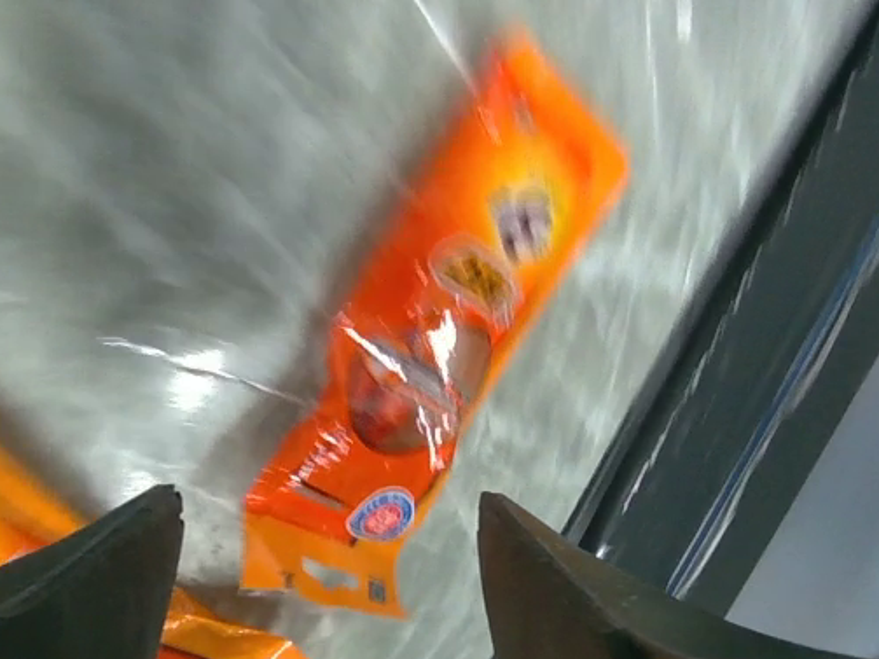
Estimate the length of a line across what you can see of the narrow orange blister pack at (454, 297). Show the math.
Physical size ≈ 17.4 cm
Opposite edges: (302, 594), (564, 84)
Apparent size = √((564 - 302)² + (594 - 84)²) = 573 px
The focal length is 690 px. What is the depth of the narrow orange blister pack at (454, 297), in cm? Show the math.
Depth = focal length × physical size / apparent size = 690 × 17.4 / 573 = 21.0 cm
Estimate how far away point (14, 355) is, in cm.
18.9
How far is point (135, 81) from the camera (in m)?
0.176
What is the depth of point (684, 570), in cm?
34.9
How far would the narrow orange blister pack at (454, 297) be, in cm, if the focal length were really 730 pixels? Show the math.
Depth = focal length × physical size / apparent size = 730 × 17.4 / 573 = 22.2 cm
